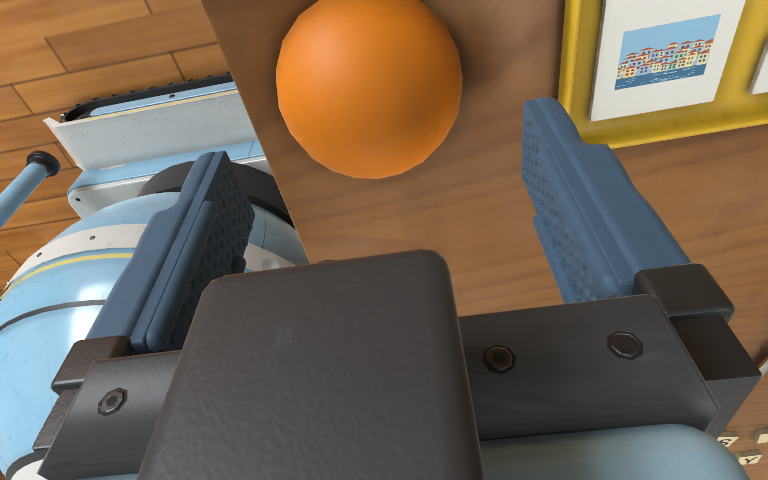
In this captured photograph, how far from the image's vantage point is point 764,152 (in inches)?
8.57

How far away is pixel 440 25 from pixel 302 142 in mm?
67

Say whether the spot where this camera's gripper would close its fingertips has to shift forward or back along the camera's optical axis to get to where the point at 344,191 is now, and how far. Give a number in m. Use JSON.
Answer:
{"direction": "forward", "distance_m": 0.071}

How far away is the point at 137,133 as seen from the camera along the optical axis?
89.0 centimetres

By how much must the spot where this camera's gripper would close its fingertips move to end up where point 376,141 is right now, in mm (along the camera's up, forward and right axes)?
(10, 12, -1)

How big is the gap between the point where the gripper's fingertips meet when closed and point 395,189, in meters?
0.07

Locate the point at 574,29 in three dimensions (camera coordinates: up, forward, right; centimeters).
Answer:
(7.5, 16.6, 6.8)

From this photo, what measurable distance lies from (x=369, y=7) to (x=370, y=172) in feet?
0.19

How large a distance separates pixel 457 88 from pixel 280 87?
0.220 feet

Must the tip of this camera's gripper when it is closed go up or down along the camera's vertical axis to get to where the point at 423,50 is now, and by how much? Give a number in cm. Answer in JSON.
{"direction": "up", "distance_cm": 3.9}

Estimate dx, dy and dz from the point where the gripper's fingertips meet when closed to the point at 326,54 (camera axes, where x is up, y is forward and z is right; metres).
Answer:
(0.037, 0.002, -0.017)

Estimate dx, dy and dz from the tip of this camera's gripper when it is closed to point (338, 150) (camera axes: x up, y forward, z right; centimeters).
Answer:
(0.7, 1.8, -1.5)

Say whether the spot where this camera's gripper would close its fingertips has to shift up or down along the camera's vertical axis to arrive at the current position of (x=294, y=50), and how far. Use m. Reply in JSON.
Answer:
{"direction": "up", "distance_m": 0.041}

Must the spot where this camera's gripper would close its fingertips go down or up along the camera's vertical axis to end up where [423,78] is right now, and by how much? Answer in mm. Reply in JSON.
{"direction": "up", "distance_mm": 30}

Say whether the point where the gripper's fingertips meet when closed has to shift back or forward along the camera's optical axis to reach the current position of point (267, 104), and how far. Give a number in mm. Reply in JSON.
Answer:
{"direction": "forward", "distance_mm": 40}

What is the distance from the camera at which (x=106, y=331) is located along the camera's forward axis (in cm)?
9.9

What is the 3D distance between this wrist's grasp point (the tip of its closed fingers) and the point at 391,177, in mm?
67

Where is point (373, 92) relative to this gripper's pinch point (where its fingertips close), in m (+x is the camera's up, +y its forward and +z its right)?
(0.024, 0.002, -0.001)

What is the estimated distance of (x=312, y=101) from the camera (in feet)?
0.54

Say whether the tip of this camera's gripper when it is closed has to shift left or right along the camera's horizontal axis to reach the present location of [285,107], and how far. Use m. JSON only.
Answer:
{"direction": "left", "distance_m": 0.035}
